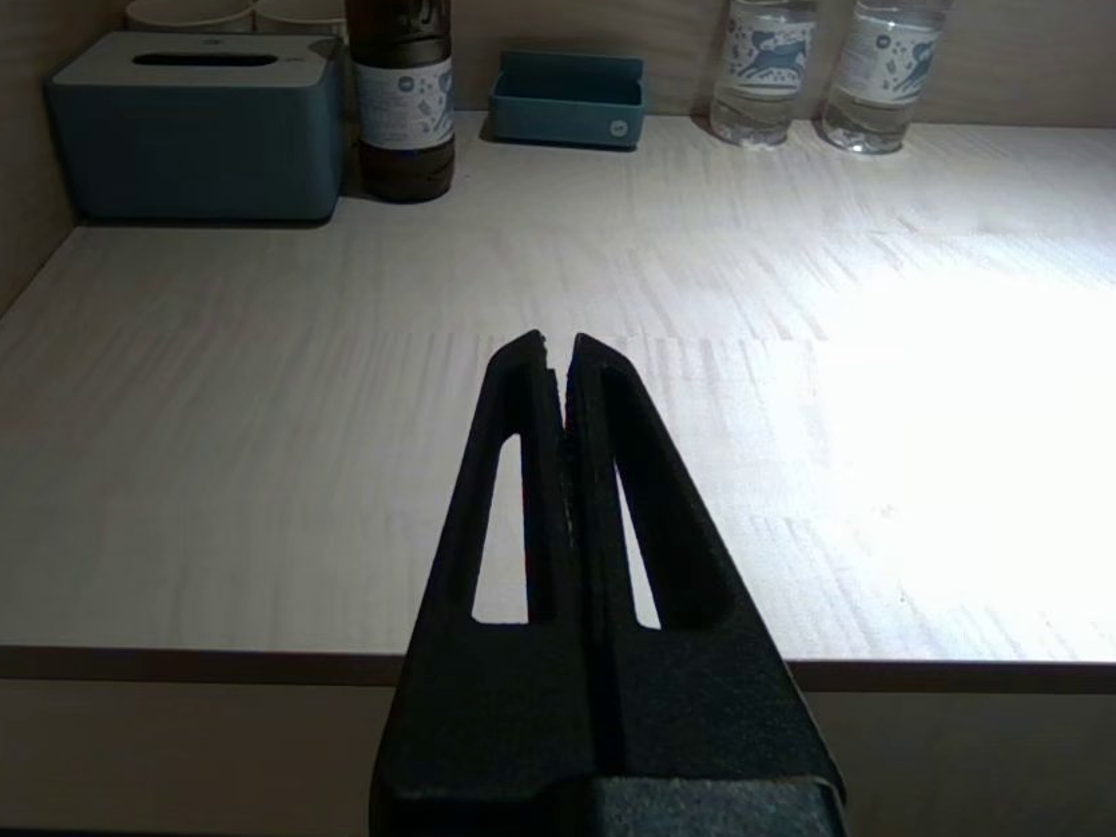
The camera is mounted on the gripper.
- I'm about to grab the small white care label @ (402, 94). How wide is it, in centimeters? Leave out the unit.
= 5.8
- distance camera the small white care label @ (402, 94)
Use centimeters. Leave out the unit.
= 53.8
